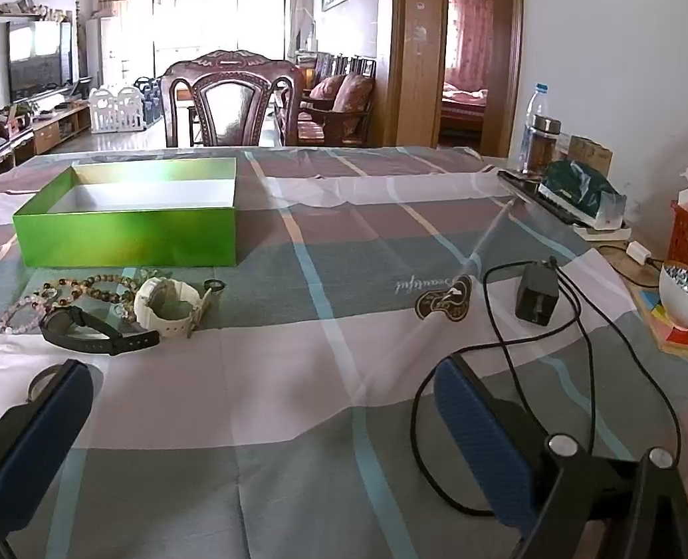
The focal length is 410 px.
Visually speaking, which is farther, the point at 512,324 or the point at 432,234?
the point at 432,234

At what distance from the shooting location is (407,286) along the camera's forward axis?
461 mm

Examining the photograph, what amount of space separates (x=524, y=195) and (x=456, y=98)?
3847mm

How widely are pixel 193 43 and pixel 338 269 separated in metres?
5.768

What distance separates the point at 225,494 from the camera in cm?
22.7

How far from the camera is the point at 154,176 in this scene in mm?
562

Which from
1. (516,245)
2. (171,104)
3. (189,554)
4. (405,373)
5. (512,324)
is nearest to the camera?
(189,554)

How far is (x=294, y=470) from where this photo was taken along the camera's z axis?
25.2cm

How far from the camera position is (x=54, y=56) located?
3599 millimetres

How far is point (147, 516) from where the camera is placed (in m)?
0.200

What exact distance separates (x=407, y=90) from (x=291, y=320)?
2.251 metres

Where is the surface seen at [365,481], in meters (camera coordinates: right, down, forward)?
(0.020, 0.134, 0.251)

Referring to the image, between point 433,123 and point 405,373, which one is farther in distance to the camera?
point 433,123

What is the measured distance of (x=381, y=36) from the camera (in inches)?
90.30

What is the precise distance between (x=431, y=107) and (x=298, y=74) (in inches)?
56.34

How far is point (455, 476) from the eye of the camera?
25.8cm

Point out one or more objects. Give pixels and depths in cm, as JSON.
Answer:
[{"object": "black adapter", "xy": [538, 302], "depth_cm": 40.6}]

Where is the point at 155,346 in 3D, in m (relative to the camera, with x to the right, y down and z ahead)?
(-0.163, 0.062, 0.330)
